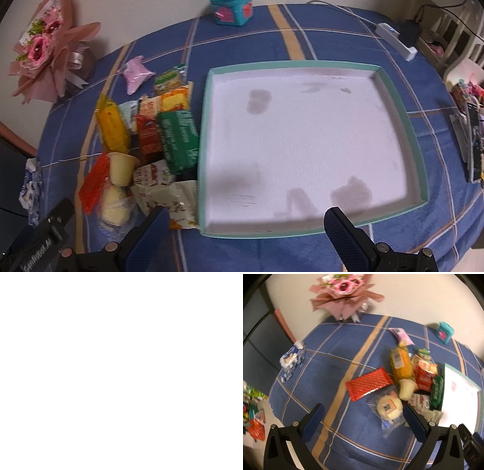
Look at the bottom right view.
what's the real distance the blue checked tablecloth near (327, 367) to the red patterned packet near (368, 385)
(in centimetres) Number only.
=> 16.3
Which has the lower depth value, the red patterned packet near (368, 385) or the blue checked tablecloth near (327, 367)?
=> red patterned packet
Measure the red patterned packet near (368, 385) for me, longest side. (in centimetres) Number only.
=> 11.9
